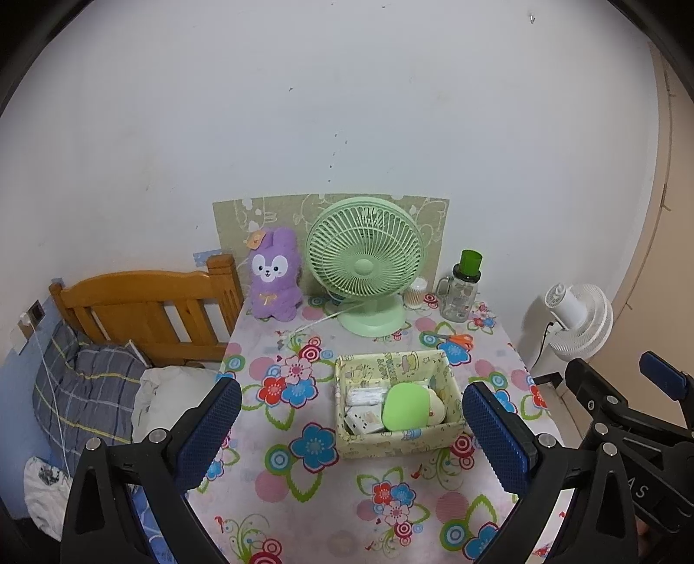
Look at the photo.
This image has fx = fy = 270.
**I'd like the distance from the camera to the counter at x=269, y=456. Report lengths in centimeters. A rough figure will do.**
38 cm.

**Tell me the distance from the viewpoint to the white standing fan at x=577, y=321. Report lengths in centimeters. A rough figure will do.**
65 cm.

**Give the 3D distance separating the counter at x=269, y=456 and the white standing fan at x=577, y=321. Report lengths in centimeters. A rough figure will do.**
95 cm.

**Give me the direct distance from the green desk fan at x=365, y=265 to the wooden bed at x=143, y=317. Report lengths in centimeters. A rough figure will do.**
79 cm.

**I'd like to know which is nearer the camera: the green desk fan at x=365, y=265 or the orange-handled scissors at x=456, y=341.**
The green desk fan.

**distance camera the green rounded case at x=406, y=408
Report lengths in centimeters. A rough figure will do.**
39 cm.

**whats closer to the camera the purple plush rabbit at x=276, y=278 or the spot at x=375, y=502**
The spot at x=375, y=502.

